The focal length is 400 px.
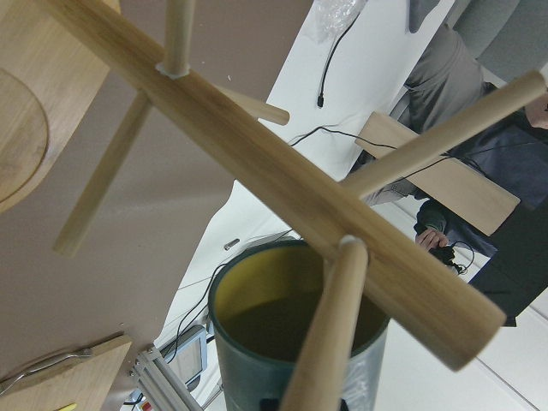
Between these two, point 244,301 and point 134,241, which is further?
point 134,241

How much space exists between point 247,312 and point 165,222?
1.055ft

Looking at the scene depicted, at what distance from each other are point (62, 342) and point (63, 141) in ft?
0.968

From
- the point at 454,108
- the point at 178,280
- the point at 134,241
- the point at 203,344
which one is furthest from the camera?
the point at 454,108

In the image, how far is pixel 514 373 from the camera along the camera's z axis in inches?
80.32

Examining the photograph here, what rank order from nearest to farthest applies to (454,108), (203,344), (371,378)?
(371,378)
(203,344)
(454,108)

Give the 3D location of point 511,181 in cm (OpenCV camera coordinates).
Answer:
(75.8, -8.6, 127.0)

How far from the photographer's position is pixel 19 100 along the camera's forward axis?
26.1 cm

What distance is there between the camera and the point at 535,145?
1230 mm

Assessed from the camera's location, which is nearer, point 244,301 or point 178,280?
point 244,301

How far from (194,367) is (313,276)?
1116 mm

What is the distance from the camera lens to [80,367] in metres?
0.516

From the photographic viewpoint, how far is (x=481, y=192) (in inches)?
34.98

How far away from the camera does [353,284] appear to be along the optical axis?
0.110 metres

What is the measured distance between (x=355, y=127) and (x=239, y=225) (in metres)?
0.391

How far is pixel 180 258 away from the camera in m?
0.561

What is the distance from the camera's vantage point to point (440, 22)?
3.229ft

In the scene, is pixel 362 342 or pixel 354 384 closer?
pixel 354 384

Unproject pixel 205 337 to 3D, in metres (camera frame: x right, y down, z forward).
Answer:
(-0.188, 0.353, 1.081)

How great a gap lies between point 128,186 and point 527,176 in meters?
1.269

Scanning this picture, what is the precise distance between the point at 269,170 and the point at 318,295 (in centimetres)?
7.3

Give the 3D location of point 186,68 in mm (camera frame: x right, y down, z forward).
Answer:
(-38, -60, 172)

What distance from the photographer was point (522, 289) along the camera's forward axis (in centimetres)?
85.3
